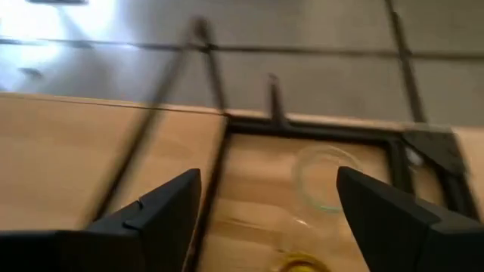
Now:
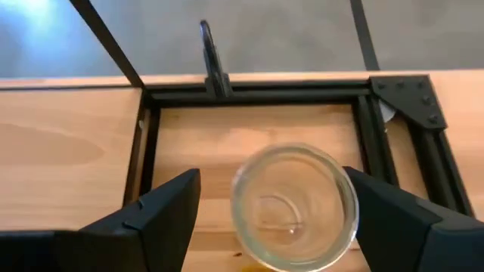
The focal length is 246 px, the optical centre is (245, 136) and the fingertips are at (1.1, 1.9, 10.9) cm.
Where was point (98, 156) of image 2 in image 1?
[191, 157]
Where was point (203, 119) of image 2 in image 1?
[265, 145]
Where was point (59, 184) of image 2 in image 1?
[163, 172]
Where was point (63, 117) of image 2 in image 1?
[172, 129]
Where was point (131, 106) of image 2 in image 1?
[218, 128]
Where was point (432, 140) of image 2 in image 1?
[454, 184]
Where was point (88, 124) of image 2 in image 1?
[188, 136]
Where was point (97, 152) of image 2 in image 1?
[191, 154]
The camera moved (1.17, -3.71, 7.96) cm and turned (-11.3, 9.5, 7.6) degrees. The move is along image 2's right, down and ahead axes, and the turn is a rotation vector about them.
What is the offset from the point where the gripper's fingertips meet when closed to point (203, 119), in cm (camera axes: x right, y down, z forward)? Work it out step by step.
Same point in image 1: (265, 145)
Lens distortion: small
With the camera's turn undone = (265, 145) rotated by (11.3, -9.5, -7.6) degrees = (222, 96)
Shift in y = 96 − 119 = -23 px
Pixels from centre = 96 − 136 = -40 px
Depth = (focal length × move down − pixels from centre × move ahead) / shift = (246 × (-3.71) − (-40) × 7.96) / (-23) = (-912.66 − (-318.4)) / (-23) = -594.26 / (-23) = 25.8 cm
Right of the camera = (x − centre x) × depth / focal length = (203 − 245) × 25.8 / 246 = -4.4 cm
Down from the camera = (y − centre y) × depth / focal length = (119 − 136) × 25.8 / 246 = -1.8 cm
From the fingertips = (right, down, depth) − fingertips = (-4.4, -1.8, 25.8) − (1.1, 1.9, 10.9) = (-5.5, -3.7, 14.9) cm
Would closing now pinch that exact spot? no
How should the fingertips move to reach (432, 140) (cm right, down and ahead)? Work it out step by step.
Same point in image 1: (454, 184)
Lens distortion: small
With the camera's turn undone = (454, 184) rotated by (11.3, -9.5, -7.6) degrees = (392, 110)
Shift in x = 392 − 432 = -40 px
Pixels from centre = 392 − 245 = 147 px
Depth = (focal length × move right − pixels from centre × move ahead) / shift = (246 × 1.17 − 147 × 7.96) / (-40) = (287.82 − 1170.12) / (-40) = -882.3 / (-40) = 22.1 cm
Right of the camera = (x − centre x) × depth / focal length = (432 − 245) × 22.1 / 246 = 16.8 cm
Down from the camera = (y − centre y) × depth / focal length = (140 − 136) × 22.1 / 246 = 0.4 cm
From the fingertips = (right, down, depth) − fingertips = (16.8, 0.4, 22.1) − (1.1, 1.9, 10.9) = (15.7, -1.5, 11.2) cm
Would closing now pinch that exact spot? no
